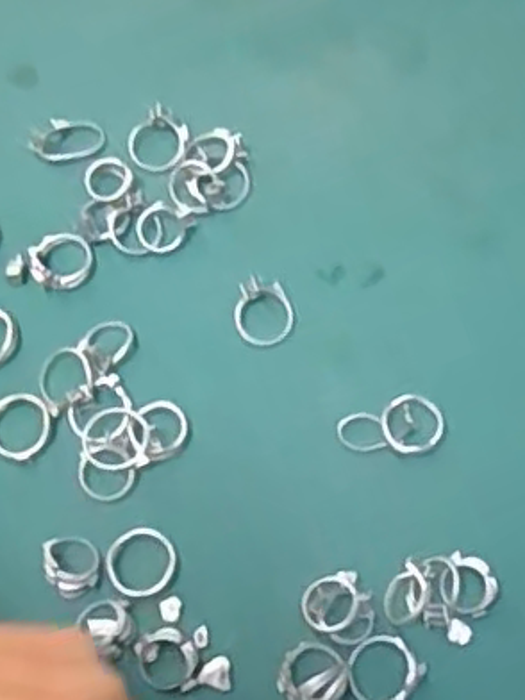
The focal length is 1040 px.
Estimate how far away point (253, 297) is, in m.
0.359
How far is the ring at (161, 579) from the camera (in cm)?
33.1
